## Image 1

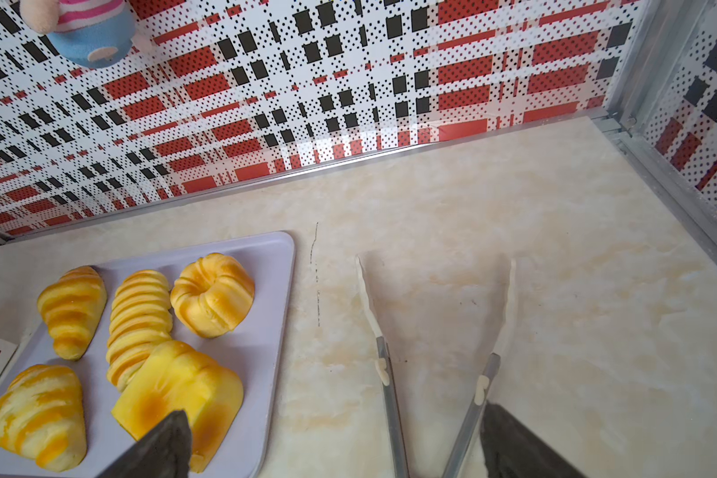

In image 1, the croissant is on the left.
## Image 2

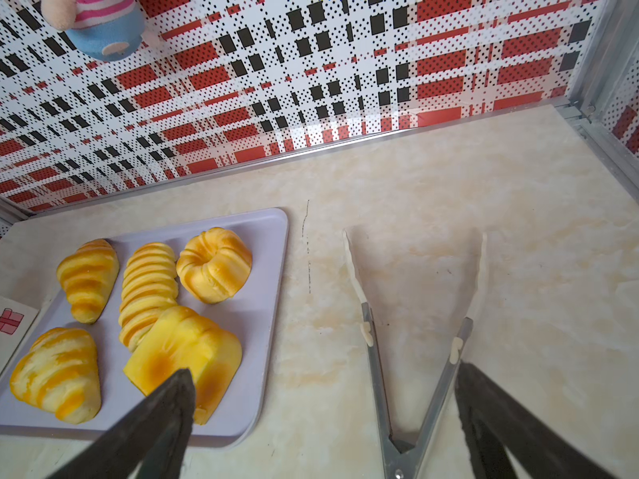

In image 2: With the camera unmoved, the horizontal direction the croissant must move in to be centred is right.
